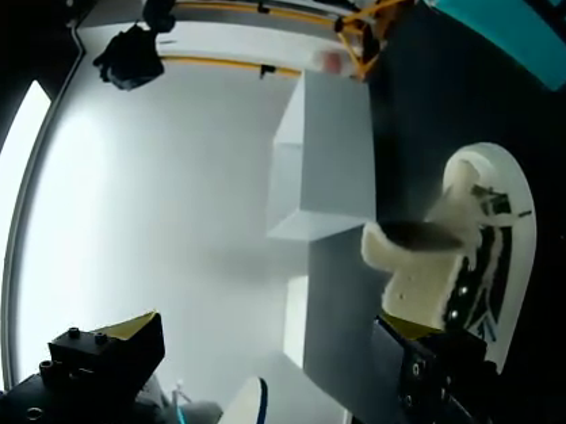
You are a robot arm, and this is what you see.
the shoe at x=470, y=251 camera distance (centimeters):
18.2
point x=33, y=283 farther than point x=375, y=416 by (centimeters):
91.8
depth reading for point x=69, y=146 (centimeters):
156.6
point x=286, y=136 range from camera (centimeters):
82.5
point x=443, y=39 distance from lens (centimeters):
30.3
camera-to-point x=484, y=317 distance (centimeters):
17.7
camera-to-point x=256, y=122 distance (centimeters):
189.7
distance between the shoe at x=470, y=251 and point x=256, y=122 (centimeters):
185.9
